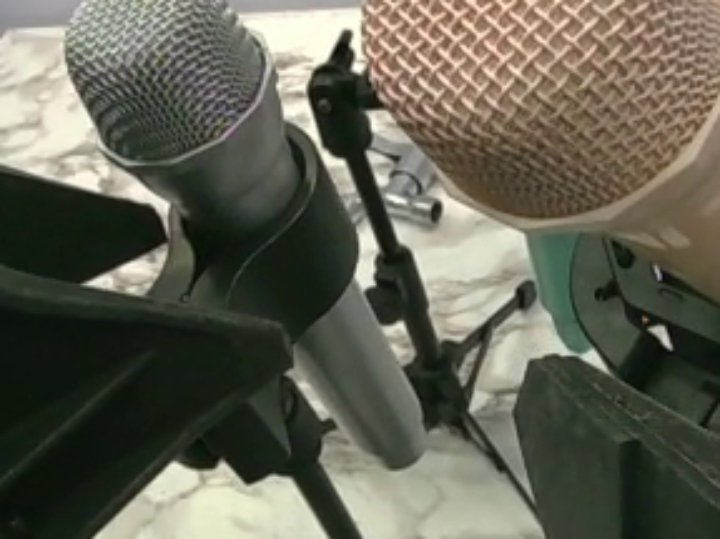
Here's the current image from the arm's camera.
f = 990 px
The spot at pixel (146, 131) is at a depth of 23.5 cm.
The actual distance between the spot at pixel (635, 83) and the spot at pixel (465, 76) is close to 2.1 cm.
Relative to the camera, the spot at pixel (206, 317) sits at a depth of 21.8 cm.
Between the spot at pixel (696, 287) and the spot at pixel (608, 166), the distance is 11.8 cm.
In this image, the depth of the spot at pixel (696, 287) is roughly 23.8 cm.
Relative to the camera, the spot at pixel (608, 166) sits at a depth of 13.0 cm.
